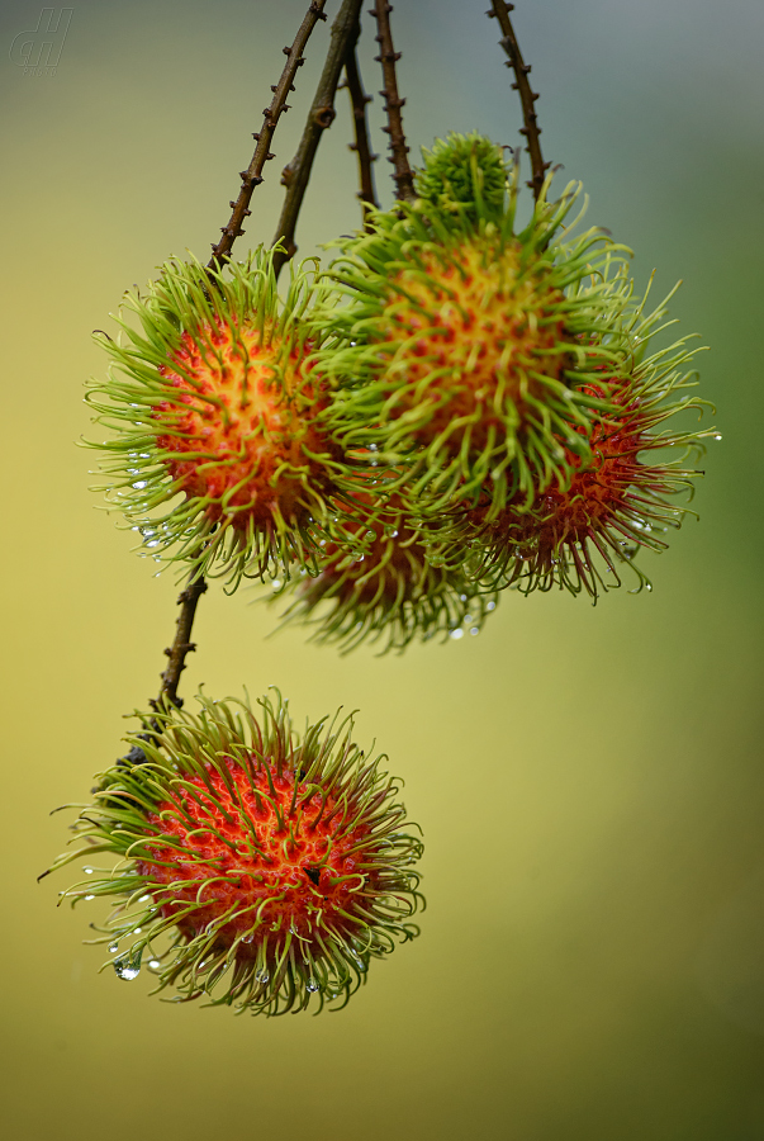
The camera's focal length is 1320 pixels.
**Would you mind estimating how wide the cluster of rambutan at (364,540) is in metres?**
0.101 m

**is the red and green rambutan at (473,334) thinner than 0.028 m across
Answer yes or no.**
no

**The cluster of rambutan at (364,540), length end to end in metres?**
0.153 m

**Who's farther from the camera here, the cluster of rambutan at (364,540) or the red and green rambutan at (473,334)?**
the cluster of rambutan

